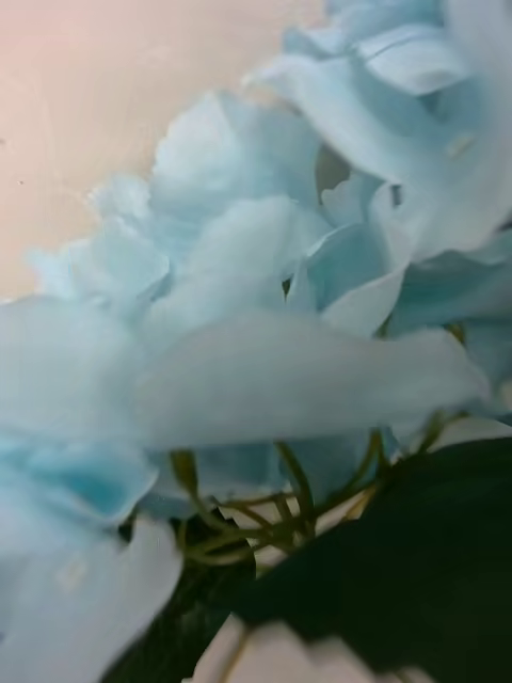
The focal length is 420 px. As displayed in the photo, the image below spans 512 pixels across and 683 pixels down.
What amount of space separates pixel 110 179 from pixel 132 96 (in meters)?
0.02

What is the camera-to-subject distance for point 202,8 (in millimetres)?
108

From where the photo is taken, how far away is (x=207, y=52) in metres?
0.11

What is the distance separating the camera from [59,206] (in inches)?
4.66

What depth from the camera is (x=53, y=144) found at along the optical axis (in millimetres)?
114

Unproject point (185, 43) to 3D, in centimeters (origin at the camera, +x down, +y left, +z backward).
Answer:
(-7.9, 1.8, -10.9)

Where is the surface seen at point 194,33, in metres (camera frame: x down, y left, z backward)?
(-0.081, 0.016, -0.109)

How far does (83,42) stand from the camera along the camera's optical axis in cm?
10.8

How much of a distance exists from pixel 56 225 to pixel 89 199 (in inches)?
0.49

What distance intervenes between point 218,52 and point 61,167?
5.3 centimetres

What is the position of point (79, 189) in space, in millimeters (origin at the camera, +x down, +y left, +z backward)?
(-43, 49, -117)

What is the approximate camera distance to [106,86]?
0.11 metres

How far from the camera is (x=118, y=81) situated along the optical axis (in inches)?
4.37

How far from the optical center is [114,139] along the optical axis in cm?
11.5

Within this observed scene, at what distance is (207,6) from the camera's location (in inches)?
4.23
